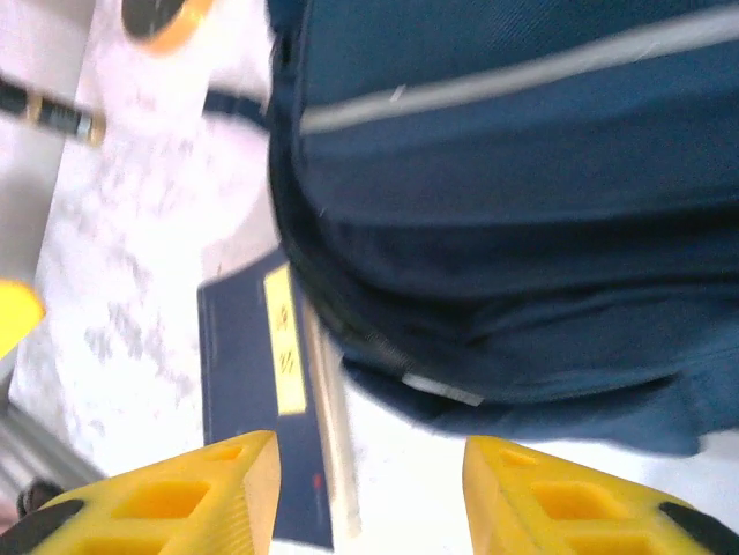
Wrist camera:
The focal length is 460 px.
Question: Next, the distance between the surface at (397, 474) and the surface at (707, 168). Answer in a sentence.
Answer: The actual distance between the surface at (397, 474) and the surface at (707, 168) is close to 8.2 in.

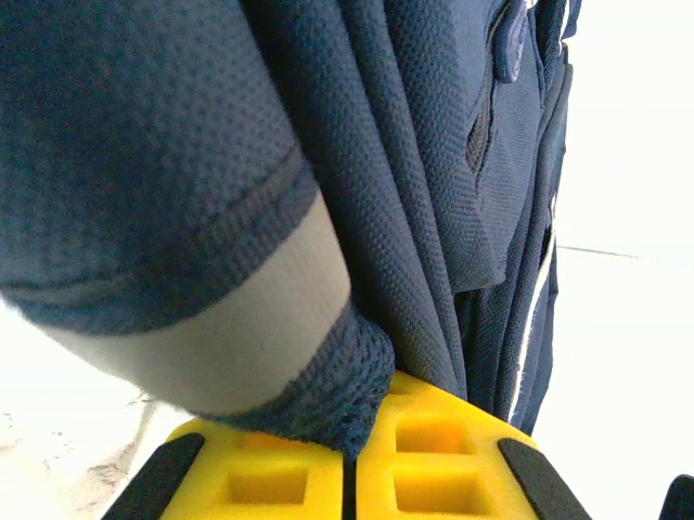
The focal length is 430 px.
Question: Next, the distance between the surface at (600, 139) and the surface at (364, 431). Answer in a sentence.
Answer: The actual distance between the surface at (600, 139) and the surface at (364, 431) is close to 26.3 in.

